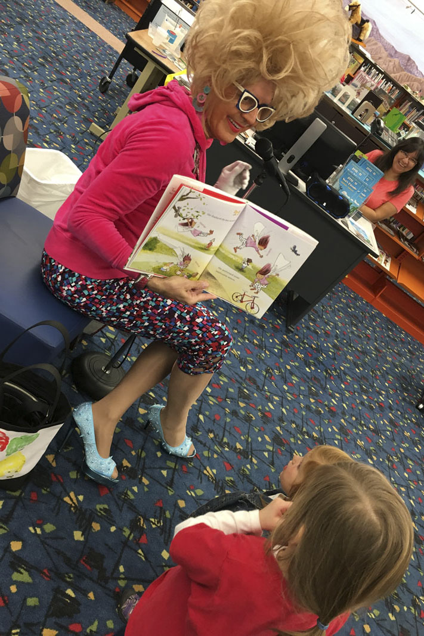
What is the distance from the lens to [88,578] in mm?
1343

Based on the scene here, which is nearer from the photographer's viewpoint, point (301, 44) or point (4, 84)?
point (301, 44)

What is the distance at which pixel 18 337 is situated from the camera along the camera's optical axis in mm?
1214

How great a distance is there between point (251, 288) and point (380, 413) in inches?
91.7

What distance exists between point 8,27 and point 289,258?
4097 mm

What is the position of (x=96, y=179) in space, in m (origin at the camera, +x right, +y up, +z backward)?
(-0.30, 0.36, -1.18)

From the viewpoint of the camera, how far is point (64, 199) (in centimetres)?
198

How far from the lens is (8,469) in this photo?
1253mm

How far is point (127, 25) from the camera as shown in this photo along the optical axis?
6.96 m

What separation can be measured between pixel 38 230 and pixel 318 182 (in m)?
1.99

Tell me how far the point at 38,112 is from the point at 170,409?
266 centimetres

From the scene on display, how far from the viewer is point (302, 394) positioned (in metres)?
2.86

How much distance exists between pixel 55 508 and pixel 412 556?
1940mm

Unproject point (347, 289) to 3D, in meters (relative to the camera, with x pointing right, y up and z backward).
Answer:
(1.46, 0.30, -4.85)

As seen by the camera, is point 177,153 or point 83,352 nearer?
point 177,153

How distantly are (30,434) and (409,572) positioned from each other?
2103mm

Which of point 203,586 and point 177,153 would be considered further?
point 177,153

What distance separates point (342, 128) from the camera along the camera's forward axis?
15.6 ft

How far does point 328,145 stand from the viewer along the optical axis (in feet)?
10.1

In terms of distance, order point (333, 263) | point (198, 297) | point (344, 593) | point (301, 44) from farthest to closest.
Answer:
point (333, 263)
point (198, 297)
point (301, 44)
point (344, 593)

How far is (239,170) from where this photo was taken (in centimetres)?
152

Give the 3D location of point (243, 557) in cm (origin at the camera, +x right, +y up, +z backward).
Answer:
(6, -47, -89)

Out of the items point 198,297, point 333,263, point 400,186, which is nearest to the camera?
point 198,297
